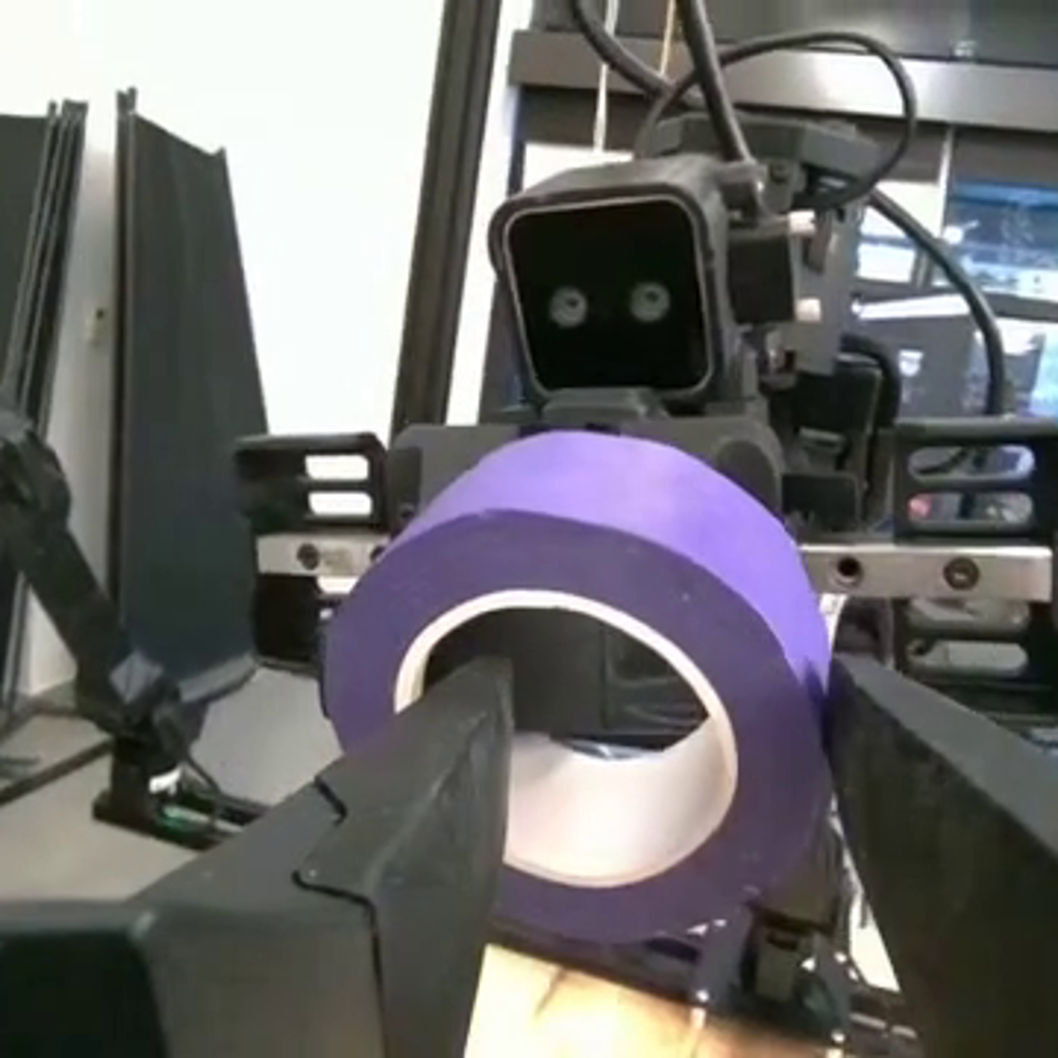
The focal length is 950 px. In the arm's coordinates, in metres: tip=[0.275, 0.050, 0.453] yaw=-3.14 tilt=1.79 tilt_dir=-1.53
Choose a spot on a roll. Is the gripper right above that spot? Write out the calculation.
Roll: pixel (606, 589)
Where the gripper would land: (682, 689)
Gap right in the image ≈ -0.011 m
Gap up in the image ≈ -0.001 m
Image right, in the arm's axes = (cos(yaw), sin(yaw)) = (cos(-3.14), sin(-3.14)) = (-1.000, -0.002)
Image up, in the arm's axes = (-sin(yaw), cos(yaw)) = (0.002, -1.000)
Move = gap right × image right + gap up × image up = -0.011 × (-1.000, -0.002) + (-0.001) × (0.002, -1.000) = (0.011, 0.001) m
Target = tip + move = (0.275, 0.050) + (0.011, 0.001) = (0.286, 0.051) m
Distance to move = √(0.011² + 0.001²) = 0.011 m
Lined up (within 0.02 m)? 0.011 < 0.02, so yes
